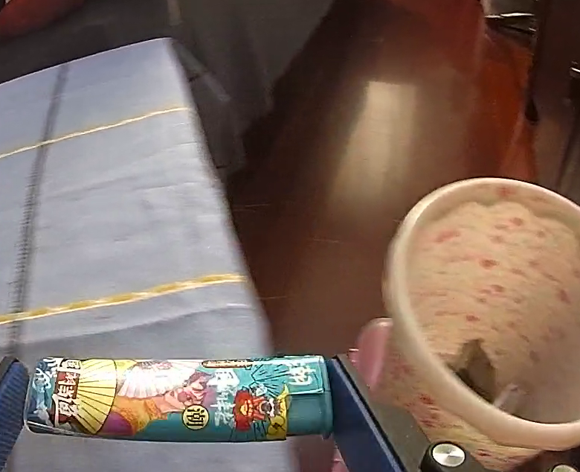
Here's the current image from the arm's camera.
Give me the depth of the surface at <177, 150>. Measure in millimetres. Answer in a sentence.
The distance from the camera to the surface at <177, 150> is 270 millimetres.
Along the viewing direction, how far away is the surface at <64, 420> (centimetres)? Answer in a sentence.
The surface at <64, 420> lies at roughly 9.2 centimetres from the camera.
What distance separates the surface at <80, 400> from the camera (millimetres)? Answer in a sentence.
Along the camera's viewing axis, the surface at <80, 400> is 94 millimetres out.
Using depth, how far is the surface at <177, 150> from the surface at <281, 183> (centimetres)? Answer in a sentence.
Going straight from the surface at <177, 150> to the surface at <281, 183> covers 75.4 centimetres.
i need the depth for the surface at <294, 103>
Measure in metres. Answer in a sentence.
In camera coordinates, the surface at <294, 103> has a depth of 1.247 metres.
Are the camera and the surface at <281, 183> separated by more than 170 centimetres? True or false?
false
